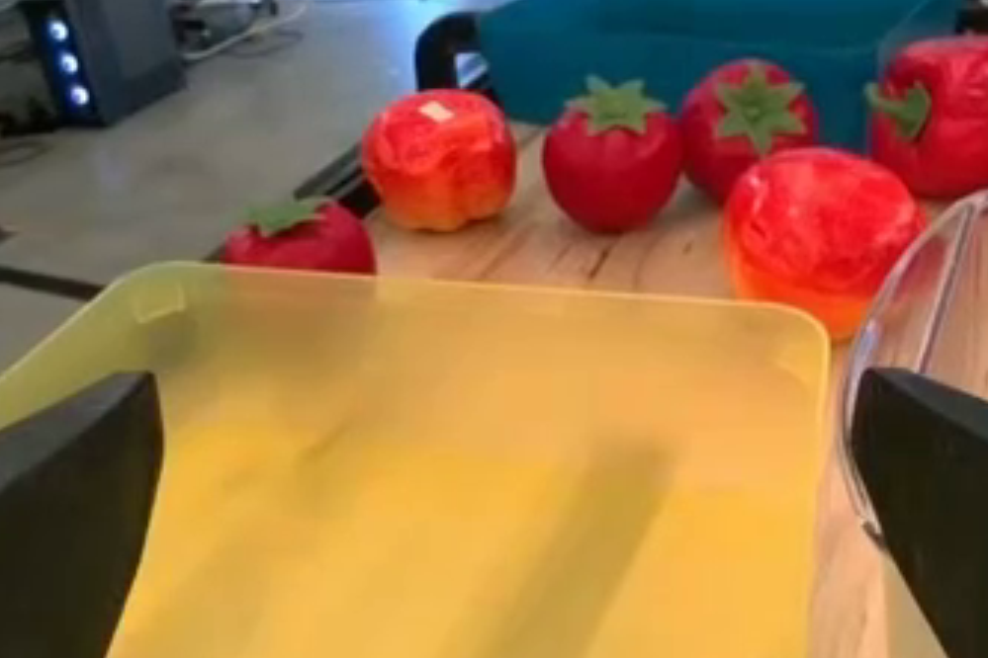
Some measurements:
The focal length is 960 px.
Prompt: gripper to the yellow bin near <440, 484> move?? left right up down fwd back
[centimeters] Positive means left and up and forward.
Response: (0.3, -13.7, 19.4)

